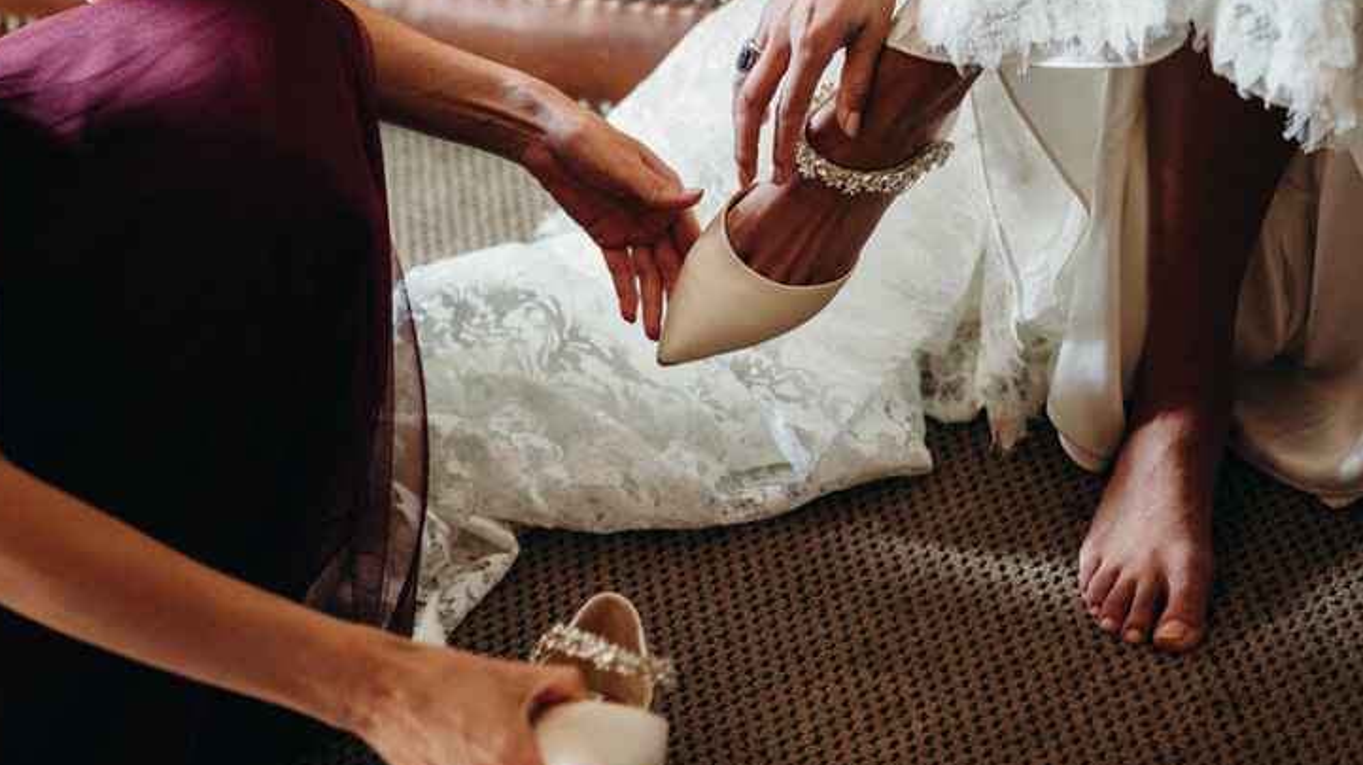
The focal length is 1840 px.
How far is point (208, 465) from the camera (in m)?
0.841
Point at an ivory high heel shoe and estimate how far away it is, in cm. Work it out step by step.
Position in the image: (753, 295)
Edge pixels: (658, 359), (949, 114)
Size in the image = sqrt((949 - 658)**2 + (359 - 114)**2) = 380 px
Actual size ~ 21.0 cm
Distance from the camera = focal length * actual size / size in the image = 1840 * 21.0 / 380 = 101.7 cm
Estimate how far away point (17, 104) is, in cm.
86.3
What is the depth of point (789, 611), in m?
1.030
